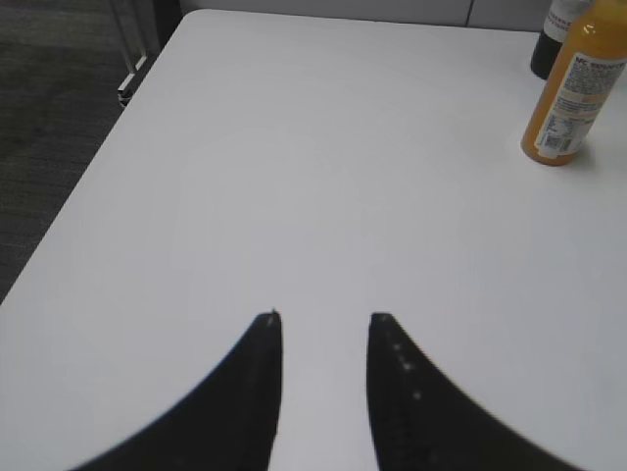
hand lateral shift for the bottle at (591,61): Right: 220 mm
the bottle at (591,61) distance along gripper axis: 316 mm
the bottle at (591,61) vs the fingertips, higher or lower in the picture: Higher
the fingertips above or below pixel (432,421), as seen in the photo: Above
